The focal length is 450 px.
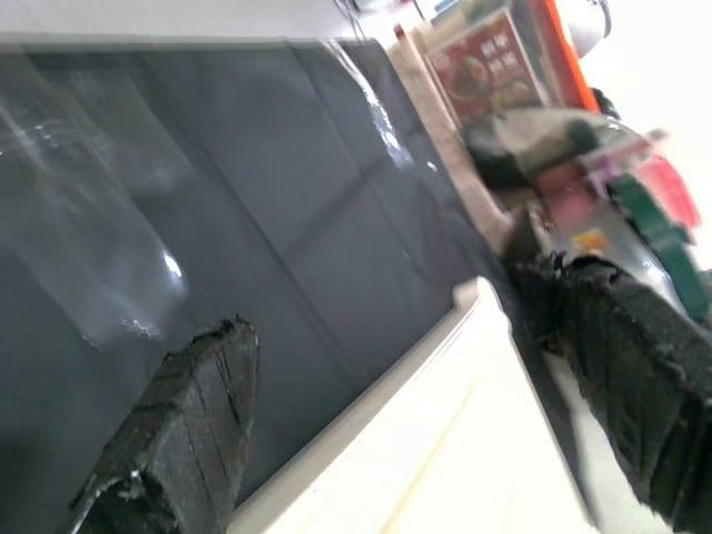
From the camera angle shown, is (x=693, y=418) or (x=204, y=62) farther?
(x=204, y=62)

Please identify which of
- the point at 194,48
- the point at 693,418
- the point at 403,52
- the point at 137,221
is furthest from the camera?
the point at 403,52

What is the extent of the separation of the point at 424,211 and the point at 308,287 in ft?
0.981

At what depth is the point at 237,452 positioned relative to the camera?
83mm

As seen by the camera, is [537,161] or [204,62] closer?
[204,62]

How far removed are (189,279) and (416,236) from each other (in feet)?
1.057

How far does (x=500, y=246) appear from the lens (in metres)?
0.962

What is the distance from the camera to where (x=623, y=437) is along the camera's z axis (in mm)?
74

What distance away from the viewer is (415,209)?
20.65 inches

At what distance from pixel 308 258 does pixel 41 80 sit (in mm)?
167

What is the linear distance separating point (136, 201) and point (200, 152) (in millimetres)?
61

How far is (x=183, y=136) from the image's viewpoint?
24.0 centimetres

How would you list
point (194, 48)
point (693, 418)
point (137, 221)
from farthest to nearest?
1. point (194, 48)
2. point (137, 221)
3. point (693, 418)

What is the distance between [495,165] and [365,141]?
2.312 ft

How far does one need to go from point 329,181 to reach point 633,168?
110.2 cm

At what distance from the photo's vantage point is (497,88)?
3.334 ft

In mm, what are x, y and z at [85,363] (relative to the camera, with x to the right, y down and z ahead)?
(-94, 35, 153)

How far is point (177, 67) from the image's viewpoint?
0.259 meters

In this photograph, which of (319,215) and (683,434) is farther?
(319,215)

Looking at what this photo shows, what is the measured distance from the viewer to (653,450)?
67mm

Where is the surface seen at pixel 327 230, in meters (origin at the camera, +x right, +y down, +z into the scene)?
(-0.022, -0.022, 0.333)

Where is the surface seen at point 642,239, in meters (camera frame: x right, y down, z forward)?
(0.505, -0.038, 0.796)

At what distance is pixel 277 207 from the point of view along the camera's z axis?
11.42 inches
